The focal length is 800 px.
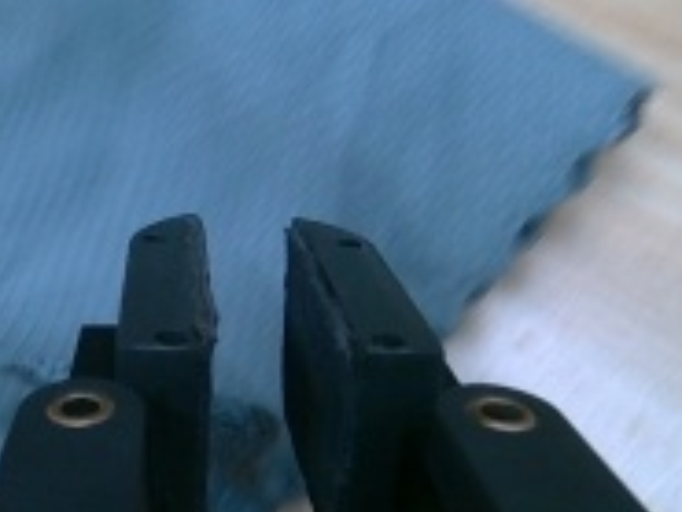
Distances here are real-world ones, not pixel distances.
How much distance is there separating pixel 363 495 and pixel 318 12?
0.369ft

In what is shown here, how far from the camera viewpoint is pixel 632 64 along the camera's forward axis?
162 millimetres

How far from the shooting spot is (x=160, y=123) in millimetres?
153

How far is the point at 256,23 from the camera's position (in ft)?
0.537

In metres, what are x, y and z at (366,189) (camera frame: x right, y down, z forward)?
(0.004, -0.012, 0.145)

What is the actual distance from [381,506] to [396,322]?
1.7 centimetres

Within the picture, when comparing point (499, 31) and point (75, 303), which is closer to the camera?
point (75, 303)

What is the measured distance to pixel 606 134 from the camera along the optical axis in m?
0.139

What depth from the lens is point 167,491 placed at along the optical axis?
0.072 metres

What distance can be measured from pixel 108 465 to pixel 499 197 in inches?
3.65

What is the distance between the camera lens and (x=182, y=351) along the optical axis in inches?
2.77

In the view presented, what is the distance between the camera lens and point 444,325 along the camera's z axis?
0.133 meters

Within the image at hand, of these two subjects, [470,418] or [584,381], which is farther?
[584,381]

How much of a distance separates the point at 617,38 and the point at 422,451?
0.116 metres

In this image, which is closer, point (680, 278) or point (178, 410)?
point (178, 410)

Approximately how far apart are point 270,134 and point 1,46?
58 mm

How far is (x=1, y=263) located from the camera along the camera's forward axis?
13.3cm

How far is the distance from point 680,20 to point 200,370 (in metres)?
0.133

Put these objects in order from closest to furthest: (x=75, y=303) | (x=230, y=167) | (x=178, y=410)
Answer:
(x=178, y=410)
(x=75, y=303)
(x=230, y=167)

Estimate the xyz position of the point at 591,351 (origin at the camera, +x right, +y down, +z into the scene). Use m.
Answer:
(0.038, 0.015, 0.135)

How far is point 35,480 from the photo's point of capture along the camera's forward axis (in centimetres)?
5.7

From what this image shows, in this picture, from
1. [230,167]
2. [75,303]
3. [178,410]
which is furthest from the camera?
[230,167]

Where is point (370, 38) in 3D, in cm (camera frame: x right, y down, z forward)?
(0.5, -4.1, 15.7)
